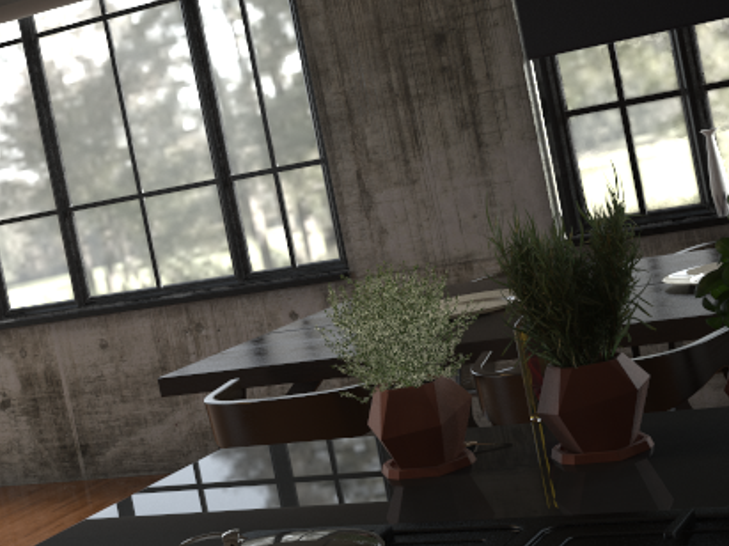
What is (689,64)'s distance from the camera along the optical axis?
7.47m

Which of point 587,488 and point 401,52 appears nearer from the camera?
point 587,488

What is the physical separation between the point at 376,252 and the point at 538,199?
917 millimetres

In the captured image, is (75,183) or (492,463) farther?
(75,183)

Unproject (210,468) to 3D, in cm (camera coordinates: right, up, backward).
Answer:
(-23, -30, -239)

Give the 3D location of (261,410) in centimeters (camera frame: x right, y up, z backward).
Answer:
(-31, -41, -470)

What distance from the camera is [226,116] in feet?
28.1

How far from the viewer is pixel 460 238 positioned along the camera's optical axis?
801 centimetres

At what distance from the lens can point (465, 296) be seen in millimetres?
6027

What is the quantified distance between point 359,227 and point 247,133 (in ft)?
2.81

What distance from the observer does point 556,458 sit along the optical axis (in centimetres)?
204

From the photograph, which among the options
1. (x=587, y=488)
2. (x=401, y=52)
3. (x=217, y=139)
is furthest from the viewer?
(x=217, y=139)

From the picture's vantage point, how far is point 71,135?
903 centimetres

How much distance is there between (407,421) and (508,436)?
219 millimetres

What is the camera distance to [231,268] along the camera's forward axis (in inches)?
343

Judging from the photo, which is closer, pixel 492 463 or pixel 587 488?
pixel 587 488

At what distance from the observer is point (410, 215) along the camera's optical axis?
26.6 feet

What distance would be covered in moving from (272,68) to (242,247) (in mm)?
1007

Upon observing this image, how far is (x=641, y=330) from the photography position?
4.76 metres

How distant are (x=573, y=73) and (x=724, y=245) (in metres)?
5.94

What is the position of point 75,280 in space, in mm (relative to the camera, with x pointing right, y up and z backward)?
(-1698, -49, -9140)

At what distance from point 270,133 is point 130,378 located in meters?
1.69

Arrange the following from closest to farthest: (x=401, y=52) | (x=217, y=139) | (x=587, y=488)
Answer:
(x=587, y=488), (x=401, y=52), (x=217, y=139)
